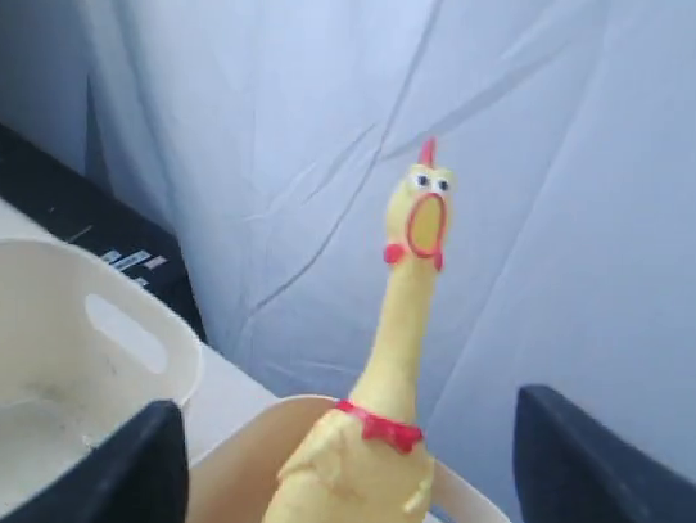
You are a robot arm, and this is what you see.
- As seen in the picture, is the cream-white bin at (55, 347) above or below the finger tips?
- Above.
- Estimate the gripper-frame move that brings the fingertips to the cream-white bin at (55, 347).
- 7.5 in to the left / 4.9 in down / 11.2 in forward.
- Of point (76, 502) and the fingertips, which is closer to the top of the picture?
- The fingertips.
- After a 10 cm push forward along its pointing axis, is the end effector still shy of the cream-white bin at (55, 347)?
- Yes.
